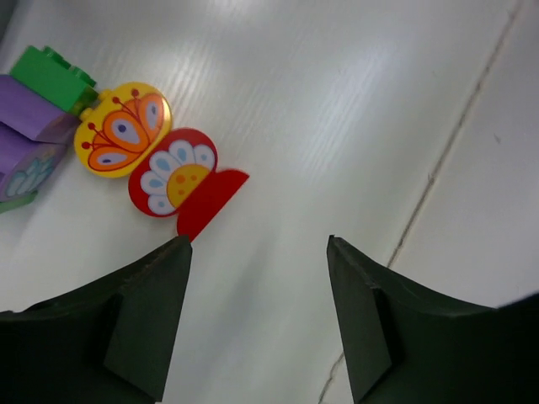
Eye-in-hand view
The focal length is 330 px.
Operator: Where would the green brick seen at (66,86) land, top or bottom, once the image is given a quarter-turn clockwise?
Robot: Top.
Operator: Which side of the purple brick seen at (27,113) would you tap to send it toward the middle of the picture, left or right?
Robot: Left.
